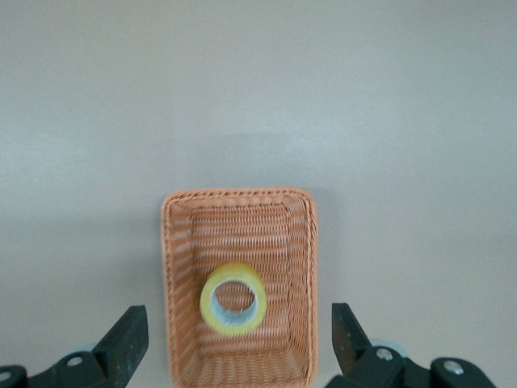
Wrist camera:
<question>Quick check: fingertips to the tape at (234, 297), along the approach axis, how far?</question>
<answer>0.367 metres</answer>
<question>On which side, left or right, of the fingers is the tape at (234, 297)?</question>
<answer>left</answer>
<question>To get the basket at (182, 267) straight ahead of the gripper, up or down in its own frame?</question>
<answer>down</answer>
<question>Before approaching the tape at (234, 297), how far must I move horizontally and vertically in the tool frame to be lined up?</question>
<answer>left: 0.031 metres, down: 0.163 metres</answer>
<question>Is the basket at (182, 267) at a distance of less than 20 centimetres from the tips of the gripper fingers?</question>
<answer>no</answer>
